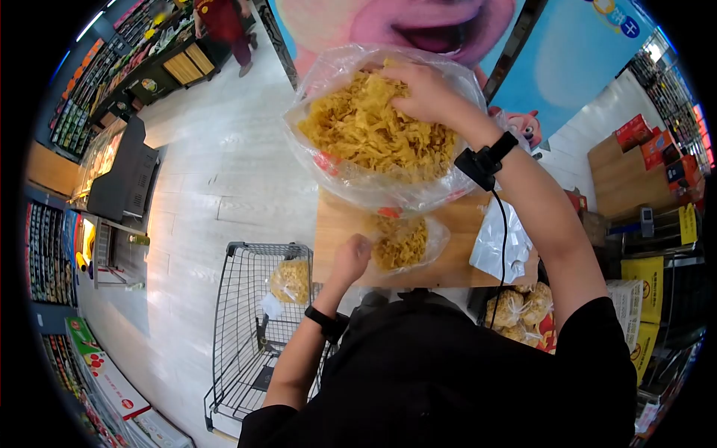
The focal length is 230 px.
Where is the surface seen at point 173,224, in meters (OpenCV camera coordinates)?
(-1.939, -0.015, 1.637)

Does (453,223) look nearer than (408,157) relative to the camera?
No

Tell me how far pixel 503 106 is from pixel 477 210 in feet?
1.18

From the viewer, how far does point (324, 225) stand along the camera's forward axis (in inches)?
28.50

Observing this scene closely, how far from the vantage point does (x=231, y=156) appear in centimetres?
167.0

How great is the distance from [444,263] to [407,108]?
1.806 feet

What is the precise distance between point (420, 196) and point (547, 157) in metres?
2.28

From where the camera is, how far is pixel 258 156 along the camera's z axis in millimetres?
1604

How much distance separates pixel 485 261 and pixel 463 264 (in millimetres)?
79

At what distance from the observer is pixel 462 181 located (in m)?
0.36

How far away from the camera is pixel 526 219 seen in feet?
0.86

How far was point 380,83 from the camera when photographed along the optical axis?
0.29 meters

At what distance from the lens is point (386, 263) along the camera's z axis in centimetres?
64.8

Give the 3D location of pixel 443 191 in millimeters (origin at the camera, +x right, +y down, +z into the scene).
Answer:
(123, -58, 372)

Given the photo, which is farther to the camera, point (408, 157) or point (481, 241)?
point (481, 241)

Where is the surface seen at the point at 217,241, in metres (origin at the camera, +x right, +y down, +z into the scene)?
(-1.206, 0.121, 1.519)

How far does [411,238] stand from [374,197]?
34.3 centimetres

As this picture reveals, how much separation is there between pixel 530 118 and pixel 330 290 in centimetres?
76.0

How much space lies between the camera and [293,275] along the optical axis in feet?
2.88

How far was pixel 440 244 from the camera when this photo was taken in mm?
568
